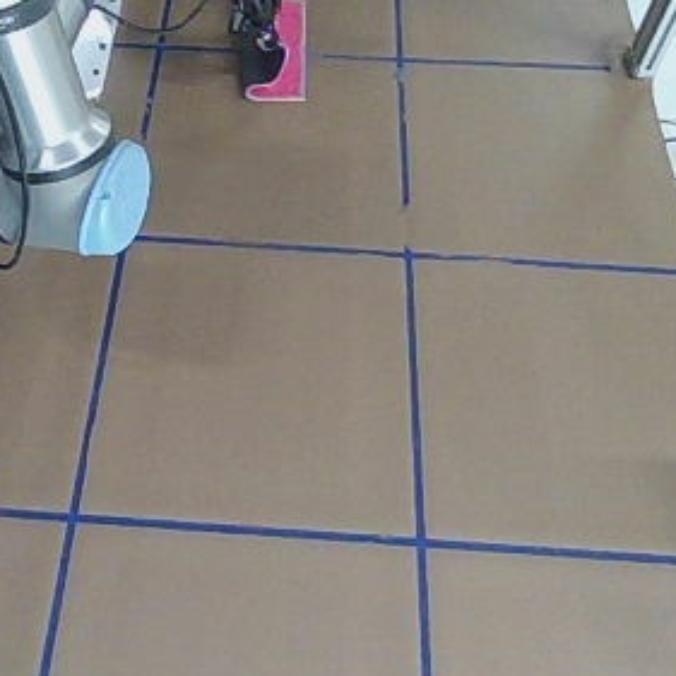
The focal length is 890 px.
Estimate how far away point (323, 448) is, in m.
1.072
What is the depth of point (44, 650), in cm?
94.2
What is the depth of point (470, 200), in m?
1.299
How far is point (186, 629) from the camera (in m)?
0.955
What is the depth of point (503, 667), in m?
0.933
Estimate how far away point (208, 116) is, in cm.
139.6
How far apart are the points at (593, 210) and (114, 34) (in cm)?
80.2
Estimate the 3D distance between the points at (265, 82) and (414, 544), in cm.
74.5
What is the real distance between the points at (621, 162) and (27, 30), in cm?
95.8
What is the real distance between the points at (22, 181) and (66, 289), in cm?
37.8
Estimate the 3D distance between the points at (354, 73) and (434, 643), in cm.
87.7
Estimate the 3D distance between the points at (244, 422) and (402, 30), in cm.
77.4
